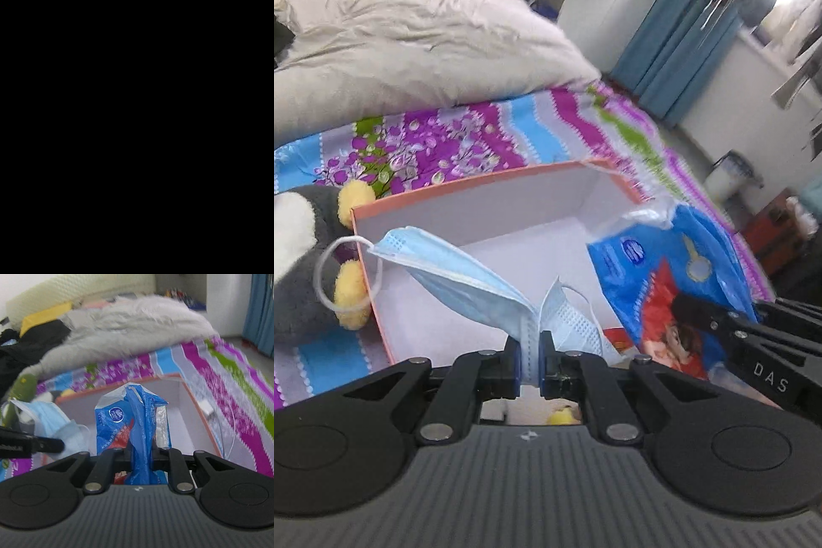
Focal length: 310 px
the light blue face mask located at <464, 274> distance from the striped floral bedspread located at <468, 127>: 407 mm
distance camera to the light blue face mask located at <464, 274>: 135 mm
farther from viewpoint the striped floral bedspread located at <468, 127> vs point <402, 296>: the striped floral bedspread located at <468, 127>
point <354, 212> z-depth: 226 mm
